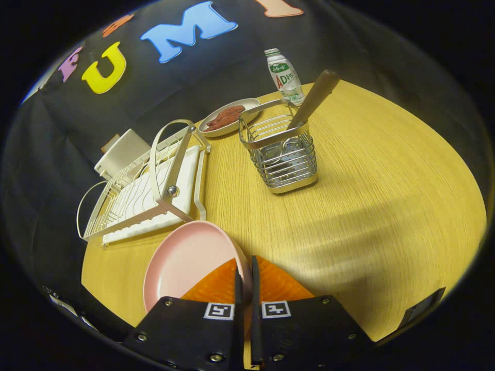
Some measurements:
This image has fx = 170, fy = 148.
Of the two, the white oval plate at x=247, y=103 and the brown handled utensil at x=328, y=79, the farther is the white oval plate.
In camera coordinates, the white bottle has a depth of 28.9cm.
